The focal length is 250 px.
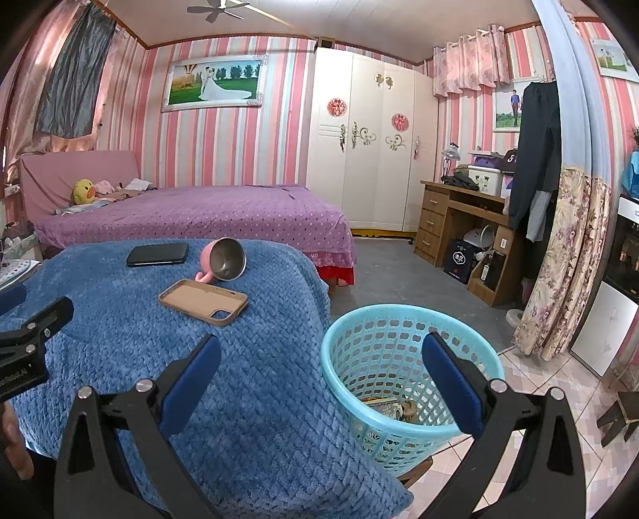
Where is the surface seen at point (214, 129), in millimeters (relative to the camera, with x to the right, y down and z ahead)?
(-1306, -1637, 2530)

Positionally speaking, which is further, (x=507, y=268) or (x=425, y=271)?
(x=425, y=271)

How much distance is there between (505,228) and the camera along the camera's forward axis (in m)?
1.28

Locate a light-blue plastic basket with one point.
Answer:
(399, 359)

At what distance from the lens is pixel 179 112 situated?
90.85 inches

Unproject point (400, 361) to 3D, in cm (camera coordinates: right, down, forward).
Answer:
(14.7, 18.1, 40.8)

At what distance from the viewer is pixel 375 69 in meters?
2.10

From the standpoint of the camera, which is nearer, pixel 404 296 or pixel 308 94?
pixel 404 296

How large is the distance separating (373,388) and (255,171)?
2.93 m

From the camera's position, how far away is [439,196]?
1.96 meters

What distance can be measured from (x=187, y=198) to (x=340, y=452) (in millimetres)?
1805

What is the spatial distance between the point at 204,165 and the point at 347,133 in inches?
69.60

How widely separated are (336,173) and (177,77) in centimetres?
249.3

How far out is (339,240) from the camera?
120.8 cm

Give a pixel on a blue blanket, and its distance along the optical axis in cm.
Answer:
[248,399], 20.6 cm

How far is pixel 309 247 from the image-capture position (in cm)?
119.9

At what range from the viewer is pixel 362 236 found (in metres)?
2.77

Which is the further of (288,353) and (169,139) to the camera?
(169,139)

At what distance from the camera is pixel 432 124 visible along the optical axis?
246.4cm
